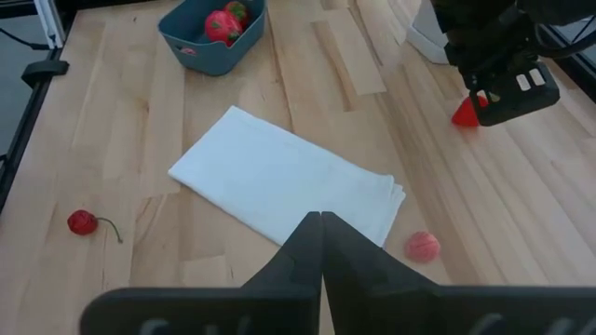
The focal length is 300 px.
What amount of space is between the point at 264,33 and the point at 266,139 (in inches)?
8.62

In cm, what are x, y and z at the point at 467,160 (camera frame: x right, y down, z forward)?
(19.5, -1.0, 34.3)

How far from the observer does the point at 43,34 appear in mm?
497

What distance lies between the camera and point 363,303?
62 millimetres

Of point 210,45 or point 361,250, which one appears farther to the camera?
point 210,45

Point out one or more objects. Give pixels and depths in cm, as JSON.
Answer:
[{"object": "red strawberry", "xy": [466, 113], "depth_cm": 35.4}, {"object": "pinkish ball", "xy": [423, 246], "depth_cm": 27.4}]

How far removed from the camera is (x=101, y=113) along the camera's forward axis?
402 mm

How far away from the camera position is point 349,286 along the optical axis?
7.1cm

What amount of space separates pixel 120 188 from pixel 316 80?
0.919 ft

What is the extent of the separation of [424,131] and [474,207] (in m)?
0.11

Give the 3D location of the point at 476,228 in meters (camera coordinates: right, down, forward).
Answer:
(0.181, 0.060, 0.302)

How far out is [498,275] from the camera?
0.910ft

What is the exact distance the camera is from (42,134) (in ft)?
1.27

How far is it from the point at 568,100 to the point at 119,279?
1.847 ft

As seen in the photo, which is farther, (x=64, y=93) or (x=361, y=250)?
(x=64, y=93)

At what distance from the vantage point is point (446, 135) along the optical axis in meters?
0.36

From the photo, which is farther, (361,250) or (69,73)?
(69,73)

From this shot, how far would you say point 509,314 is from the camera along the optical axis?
0.119 ft
